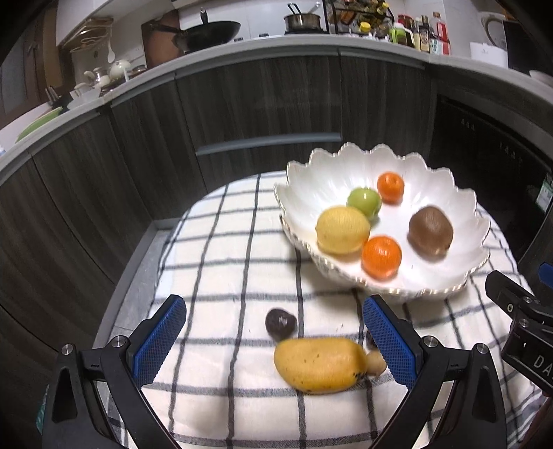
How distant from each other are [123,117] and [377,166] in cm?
97.1

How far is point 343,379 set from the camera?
12.3 cm

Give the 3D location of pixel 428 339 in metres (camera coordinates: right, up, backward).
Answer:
(0.060, -0.044, -0.060)

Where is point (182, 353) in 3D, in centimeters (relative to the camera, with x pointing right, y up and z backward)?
(-9.5, -13.0, -17.4)

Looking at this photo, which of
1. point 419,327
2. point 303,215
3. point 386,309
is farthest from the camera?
point 303,215

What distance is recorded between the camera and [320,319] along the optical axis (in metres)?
0.197

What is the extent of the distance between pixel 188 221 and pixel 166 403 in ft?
0.916

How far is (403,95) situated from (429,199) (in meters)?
0.615

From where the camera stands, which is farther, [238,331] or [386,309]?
[238,331]

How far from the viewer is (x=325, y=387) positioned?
124mm

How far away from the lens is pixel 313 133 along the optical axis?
0.766 m

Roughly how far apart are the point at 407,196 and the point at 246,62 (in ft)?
2.181

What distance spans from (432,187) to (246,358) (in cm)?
35.5

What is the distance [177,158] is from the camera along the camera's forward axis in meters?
0.832

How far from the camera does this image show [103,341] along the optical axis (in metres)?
0.566

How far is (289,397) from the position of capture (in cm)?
13.9

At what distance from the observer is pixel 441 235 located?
0.651 feet

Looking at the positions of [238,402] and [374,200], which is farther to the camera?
[374,200]

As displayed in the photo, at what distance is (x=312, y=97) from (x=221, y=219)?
59.9 centimetres

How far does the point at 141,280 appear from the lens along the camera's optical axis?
0.859 m

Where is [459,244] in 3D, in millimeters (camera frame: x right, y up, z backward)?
(242, -22, -208)

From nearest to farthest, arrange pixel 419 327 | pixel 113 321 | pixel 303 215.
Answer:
pixel 419 327
pixel 303 215
pixel 113 321

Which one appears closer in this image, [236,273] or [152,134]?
[236,273]
